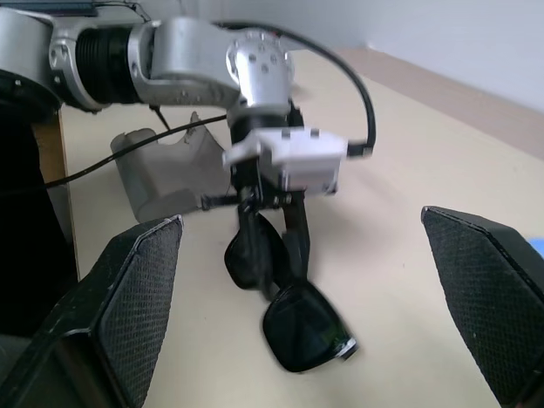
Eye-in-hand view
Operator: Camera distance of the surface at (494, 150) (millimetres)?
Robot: 479 mm
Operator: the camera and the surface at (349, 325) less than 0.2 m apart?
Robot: nope
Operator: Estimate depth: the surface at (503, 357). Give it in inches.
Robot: 2.7 in
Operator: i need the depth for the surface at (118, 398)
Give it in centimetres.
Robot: 6.2 cm
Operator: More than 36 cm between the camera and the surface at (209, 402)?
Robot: nope
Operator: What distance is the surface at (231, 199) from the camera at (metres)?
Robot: 0.275 m
